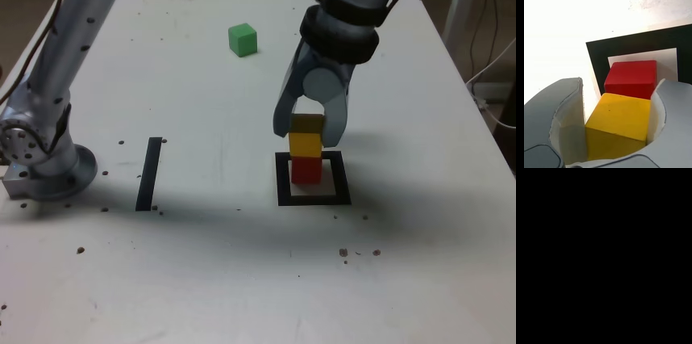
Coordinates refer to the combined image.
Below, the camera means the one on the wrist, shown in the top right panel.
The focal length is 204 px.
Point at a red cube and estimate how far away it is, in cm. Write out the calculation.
Position in the image: (631, 78)
Opposite edges: (606, 79), (656, 79)
Span in the image = 656 - 606 = 50 px
True span: about 4.1 cm
Depth = focal length * true span / span in the image = 204 * 4.1 / 50 = 16.7 cm
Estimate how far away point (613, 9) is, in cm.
17.0
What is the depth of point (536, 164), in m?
0.068
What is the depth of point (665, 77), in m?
0.191
